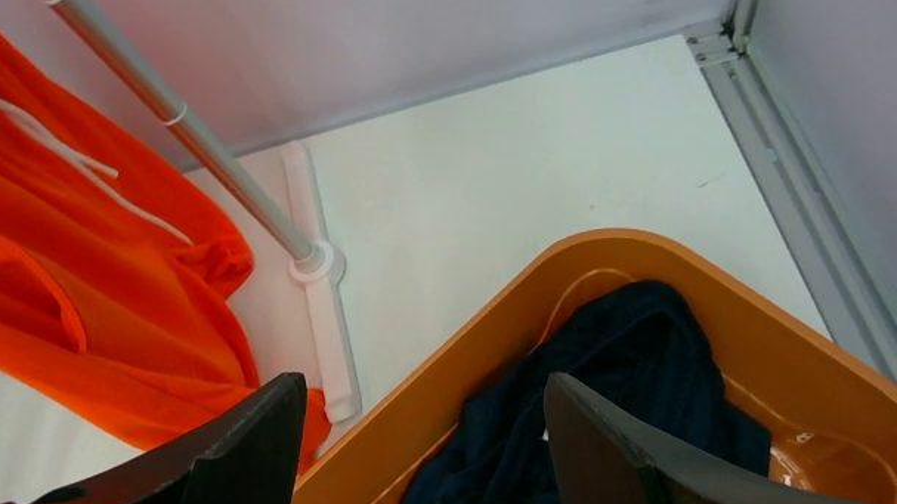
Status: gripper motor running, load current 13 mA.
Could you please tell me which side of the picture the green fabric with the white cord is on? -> The left, but it's bright orange-red, not green.
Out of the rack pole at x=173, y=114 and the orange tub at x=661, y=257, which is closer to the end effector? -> The orange tub
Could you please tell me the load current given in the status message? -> The load current is 13 mA.
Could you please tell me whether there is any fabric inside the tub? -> Yes, there is.
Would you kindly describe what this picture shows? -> A dark gripper is held over an orange tub containing dark cloth, with bright orange-red fabric and a silver pole on a white base to the left, all on a white surface.
